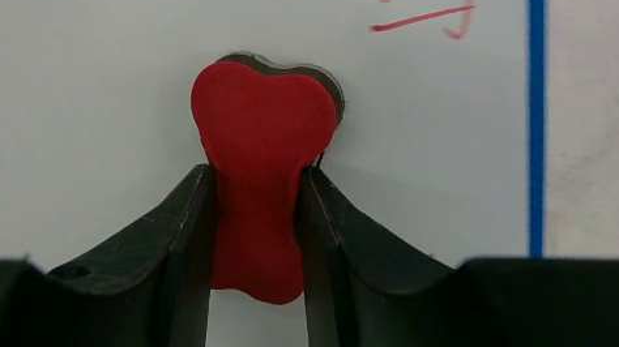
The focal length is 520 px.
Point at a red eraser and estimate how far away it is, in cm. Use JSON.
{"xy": [268, 116], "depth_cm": 13.2}
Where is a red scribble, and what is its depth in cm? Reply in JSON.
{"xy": [472, 5], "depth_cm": 28.3}
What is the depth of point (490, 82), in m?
0.269
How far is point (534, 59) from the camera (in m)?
0.273
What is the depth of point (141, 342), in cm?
6.2
